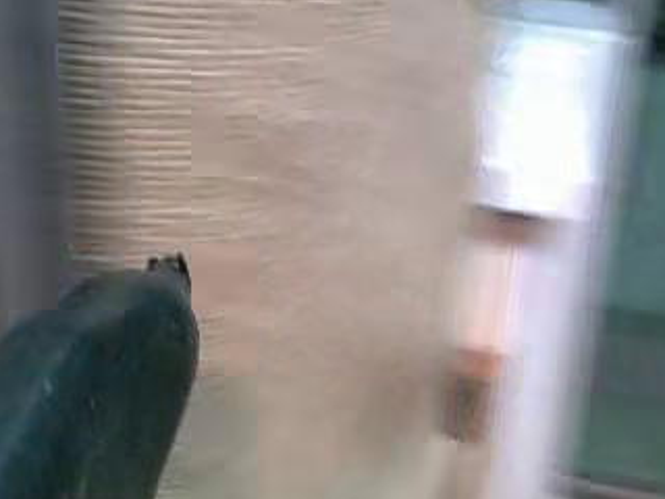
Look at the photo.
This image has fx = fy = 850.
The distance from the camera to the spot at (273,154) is 6.2 inches.
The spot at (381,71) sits 8.0 inches from the camera.
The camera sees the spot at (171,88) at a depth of 5.2 inches.
